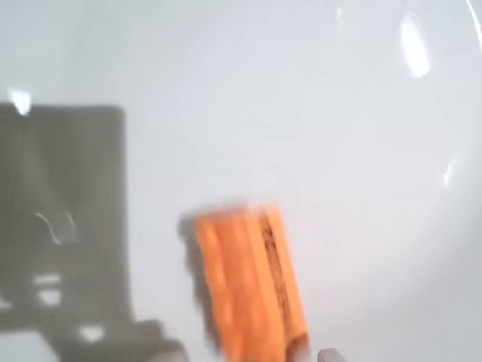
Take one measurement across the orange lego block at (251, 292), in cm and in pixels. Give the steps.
Real size ≈ 2.2 cm
Opposite edges: (210, 301), (296, 283)
Size in pixels = √((296 - 210)² + (301 - 283)²) = 88 px
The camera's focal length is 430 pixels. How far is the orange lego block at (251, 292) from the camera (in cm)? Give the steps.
Distance from the camera = focal length × real size / size in pixels = 430 × 2.2 / 88 = 10.8 cm
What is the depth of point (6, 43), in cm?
11.9
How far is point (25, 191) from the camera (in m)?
0.116
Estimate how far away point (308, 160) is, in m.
0.123
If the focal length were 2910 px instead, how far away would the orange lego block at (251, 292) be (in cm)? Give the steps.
Distance from the camera = focal length × real size / size in pixels = 2910 × 2.2 / 88 = 72.8 cm
